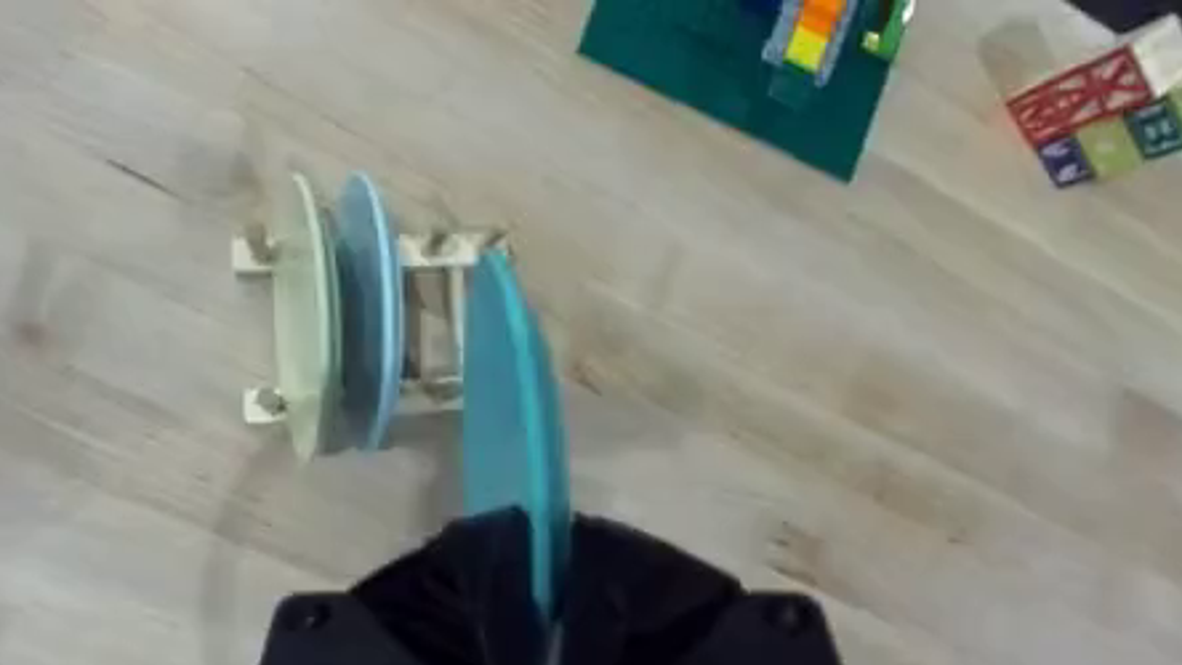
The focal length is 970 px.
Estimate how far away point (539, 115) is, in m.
0.478
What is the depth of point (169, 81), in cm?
43.8
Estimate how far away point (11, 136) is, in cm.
42.4
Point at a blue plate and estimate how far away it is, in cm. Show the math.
Position in the image: (371, 267)
Edges: (366, 176), (376, 447)
Apparent size = sqrt((376 - 366)^2 + (447 - 176)^2) = 271 px
Real size: about 10.3 cm
Depth = focal length * real size / apparent size = 970 * 10.3 / 271 = 36.9 cm
